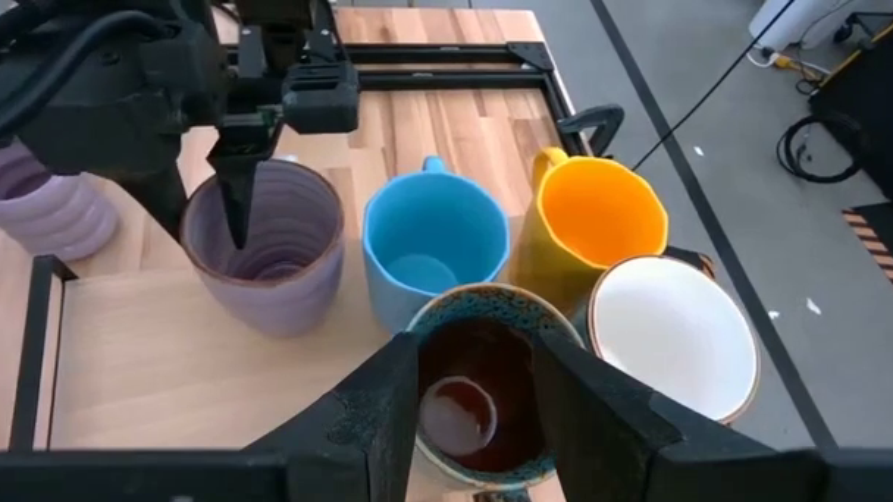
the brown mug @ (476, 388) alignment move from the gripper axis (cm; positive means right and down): (1.7, 13.4)
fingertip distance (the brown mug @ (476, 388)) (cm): 22.1
